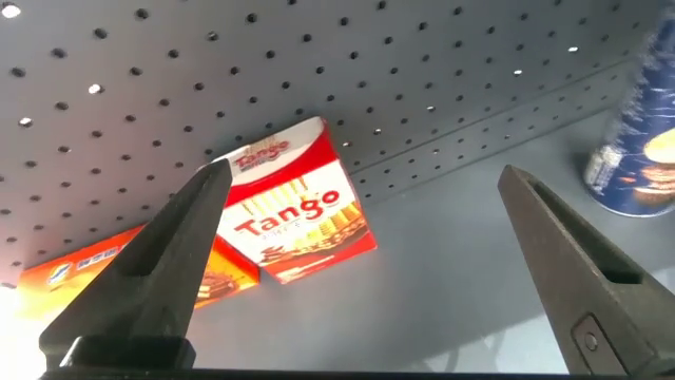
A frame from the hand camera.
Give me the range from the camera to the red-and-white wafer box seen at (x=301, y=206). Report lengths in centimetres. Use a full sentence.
The red-and-white wafer box seen at (x=301, y=206) lies at roughly 24.3 centimetres from the camera.
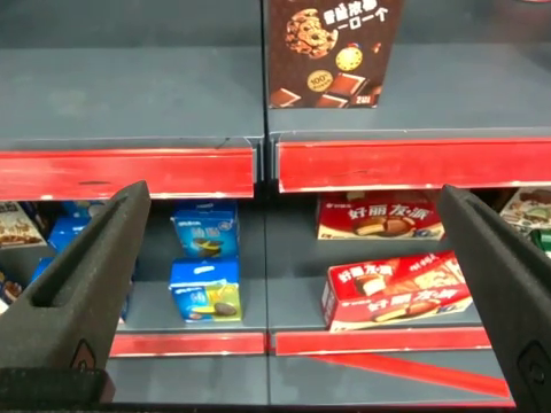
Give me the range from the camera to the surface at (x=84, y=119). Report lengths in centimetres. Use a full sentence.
The surface at (x=84, y=119) lies at roughly 30.8 centimetres from the camera.
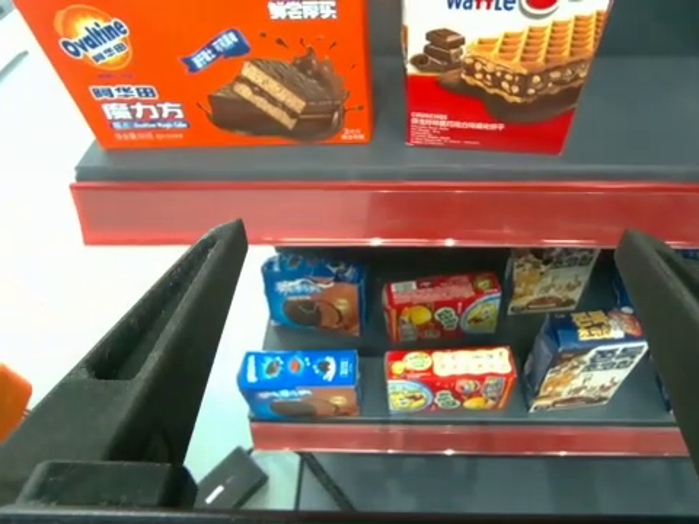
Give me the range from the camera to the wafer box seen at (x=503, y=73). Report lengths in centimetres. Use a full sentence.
The wafer box seen at (x=503, y=73) lies at roughly 25.0 centimetres from the camera.
